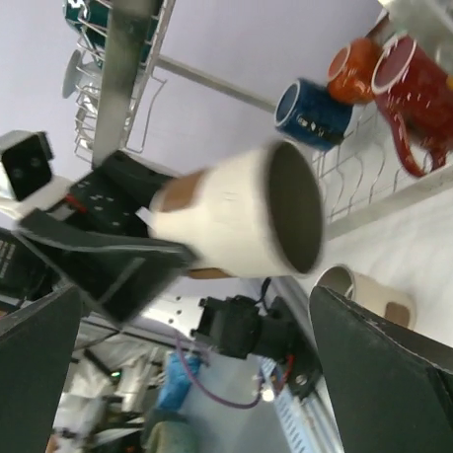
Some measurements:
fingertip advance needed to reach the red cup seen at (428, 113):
218mm
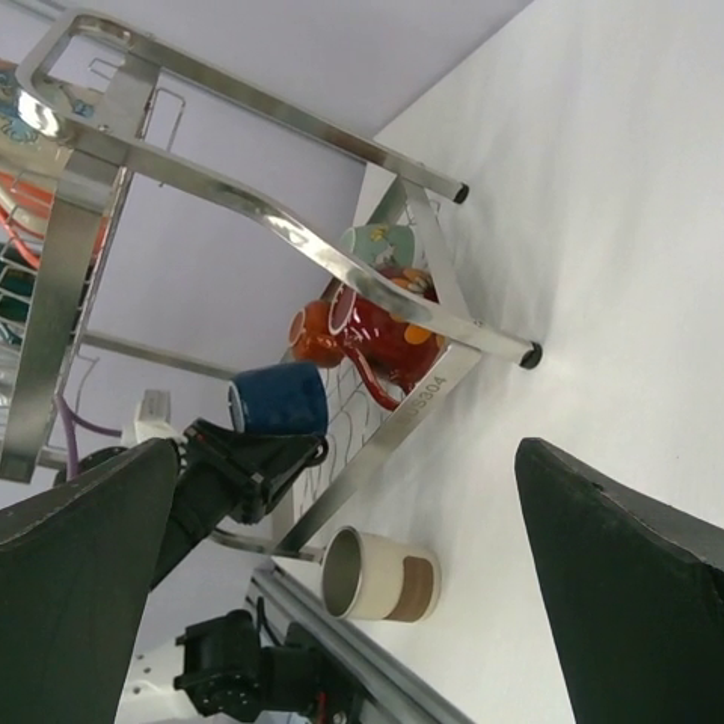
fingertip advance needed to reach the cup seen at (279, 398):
264mm
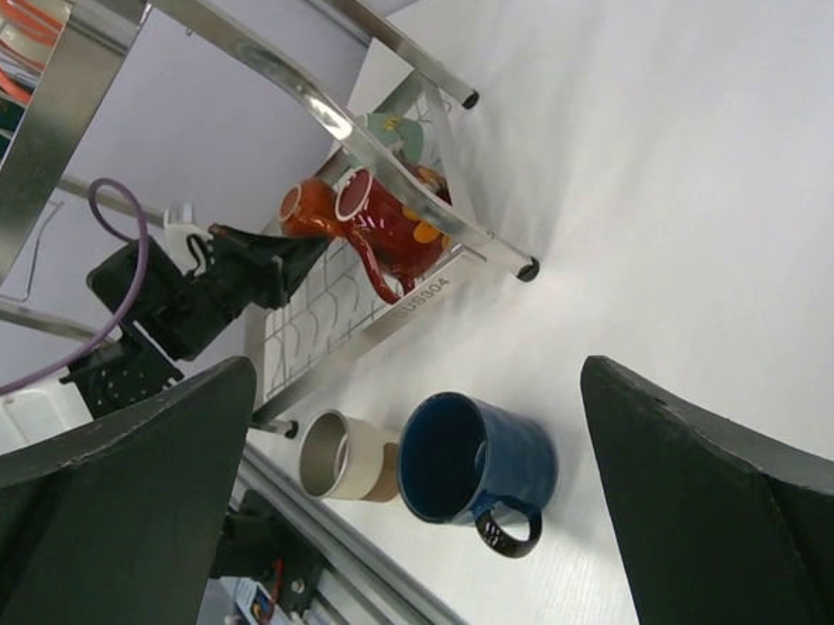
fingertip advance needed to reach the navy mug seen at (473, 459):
105mm
